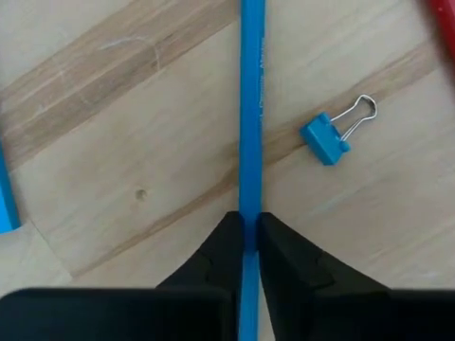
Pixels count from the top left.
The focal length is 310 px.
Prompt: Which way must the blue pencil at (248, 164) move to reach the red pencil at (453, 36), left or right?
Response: Right.

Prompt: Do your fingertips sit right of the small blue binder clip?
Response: No.

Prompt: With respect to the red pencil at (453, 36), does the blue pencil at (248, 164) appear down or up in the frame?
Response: Down.

